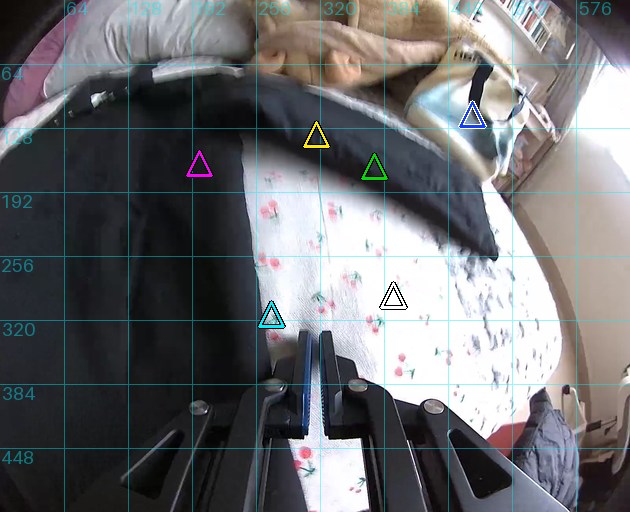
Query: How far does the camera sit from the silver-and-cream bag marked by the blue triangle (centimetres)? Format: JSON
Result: {"answer_cm": 33.9}
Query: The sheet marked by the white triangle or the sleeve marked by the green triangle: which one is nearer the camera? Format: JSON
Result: {"answer": "sheet"}
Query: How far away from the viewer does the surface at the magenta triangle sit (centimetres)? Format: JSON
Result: {"answer_cm": 15.4}
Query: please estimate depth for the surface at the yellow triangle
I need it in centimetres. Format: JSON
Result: {"answer_cm": 17.4}
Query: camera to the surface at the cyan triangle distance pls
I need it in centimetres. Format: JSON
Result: {"answer_cm": 12.5}
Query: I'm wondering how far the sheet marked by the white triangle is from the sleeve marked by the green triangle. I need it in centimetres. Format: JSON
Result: {"answer_cm": 10.8}
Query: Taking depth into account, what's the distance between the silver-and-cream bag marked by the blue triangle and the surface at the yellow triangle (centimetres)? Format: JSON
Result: {"answer_cm": 42.2}
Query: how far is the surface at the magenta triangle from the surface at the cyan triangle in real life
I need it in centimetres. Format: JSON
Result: {"answer_cm": 12.6}
